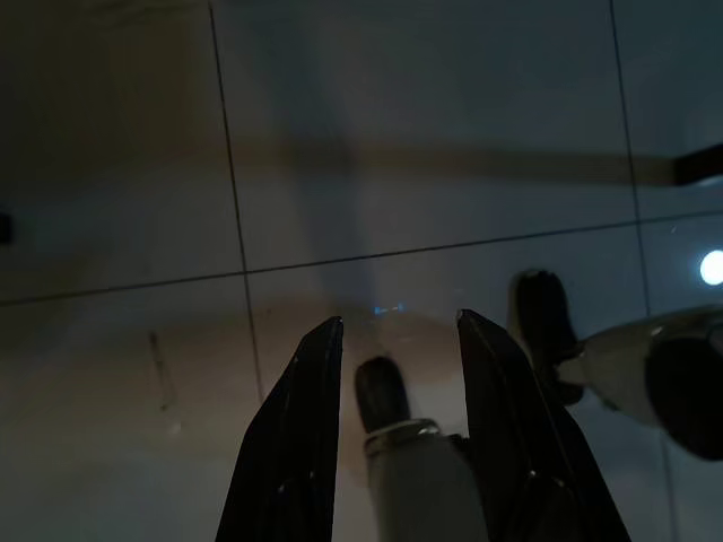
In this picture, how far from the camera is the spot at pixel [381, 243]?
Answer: 25.5 in
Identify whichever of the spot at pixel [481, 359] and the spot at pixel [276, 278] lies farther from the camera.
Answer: the spot at pixel [276, 278]
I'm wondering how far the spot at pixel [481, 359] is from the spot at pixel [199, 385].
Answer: 24.4 in
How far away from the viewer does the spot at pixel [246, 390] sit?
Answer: 25.2 in
